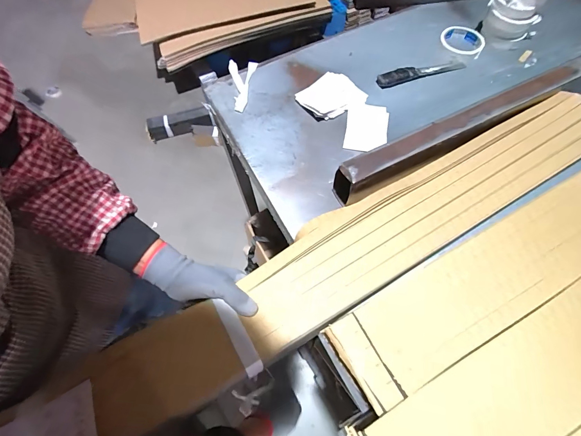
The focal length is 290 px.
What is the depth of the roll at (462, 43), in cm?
69.0
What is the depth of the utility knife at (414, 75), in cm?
63.1
